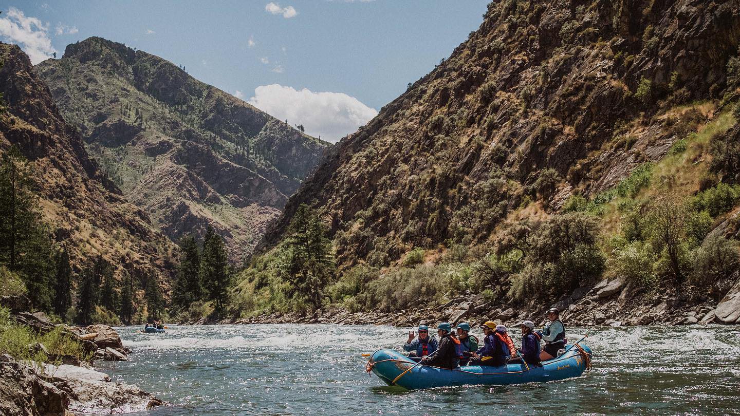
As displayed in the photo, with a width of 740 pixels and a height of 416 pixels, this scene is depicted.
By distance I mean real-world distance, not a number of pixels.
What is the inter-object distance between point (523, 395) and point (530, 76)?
51.9m

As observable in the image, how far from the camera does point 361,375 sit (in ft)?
53.6

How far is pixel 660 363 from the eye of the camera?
51.0 ft

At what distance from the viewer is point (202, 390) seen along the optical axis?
1423 cm

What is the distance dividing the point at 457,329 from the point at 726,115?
28121 millimetres

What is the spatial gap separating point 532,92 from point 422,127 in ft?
77.4

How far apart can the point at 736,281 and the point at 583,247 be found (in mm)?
8773

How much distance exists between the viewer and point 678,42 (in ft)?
133

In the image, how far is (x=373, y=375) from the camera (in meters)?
16.2

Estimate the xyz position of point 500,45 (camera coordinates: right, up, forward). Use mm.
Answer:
(16642, 20777, 67938)

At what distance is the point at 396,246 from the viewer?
2451 inches

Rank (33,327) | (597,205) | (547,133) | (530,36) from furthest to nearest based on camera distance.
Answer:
(530,36), (547,133), (597,205), (33,327)

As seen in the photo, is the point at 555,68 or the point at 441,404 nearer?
the point at 441,404

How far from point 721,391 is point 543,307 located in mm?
20238

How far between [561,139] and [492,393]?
39.0 metres

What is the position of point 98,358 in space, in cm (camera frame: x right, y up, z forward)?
(-1072, -593, 2098)

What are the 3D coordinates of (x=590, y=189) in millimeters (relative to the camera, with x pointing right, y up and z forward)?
(17146, 1457, 41312)

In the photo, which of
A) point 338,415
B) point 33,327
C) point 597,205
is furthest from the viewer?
point 597,205

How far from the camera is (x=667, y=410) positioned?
33.0 feet

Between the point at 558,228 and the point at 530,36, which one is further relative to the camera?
the point at 530,36

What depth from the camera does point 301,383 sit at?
15008 mm

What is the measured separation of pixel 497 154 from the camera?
5488 cm

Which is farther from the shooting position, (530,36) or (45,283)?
(530,36)
